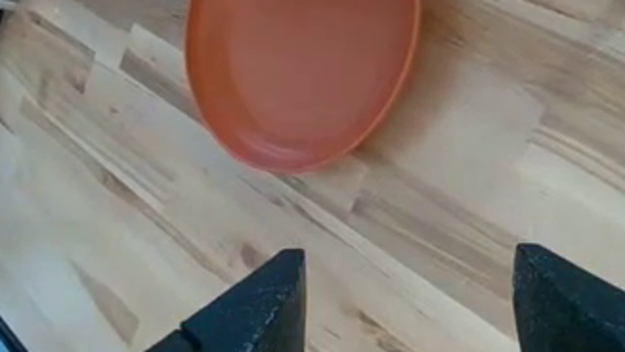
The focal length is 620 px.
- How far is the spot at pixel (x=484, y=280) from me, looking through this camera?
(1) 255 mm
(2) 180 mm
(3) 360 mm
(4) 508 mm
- 3
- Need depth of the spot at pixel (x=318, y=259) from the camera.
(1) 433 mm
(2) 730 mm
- 1
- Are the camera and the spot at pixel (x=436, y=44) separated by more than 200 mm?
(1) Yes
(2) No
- 1
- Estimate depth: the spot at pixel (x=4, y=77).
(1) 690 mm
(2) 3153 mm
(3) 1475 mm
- 1
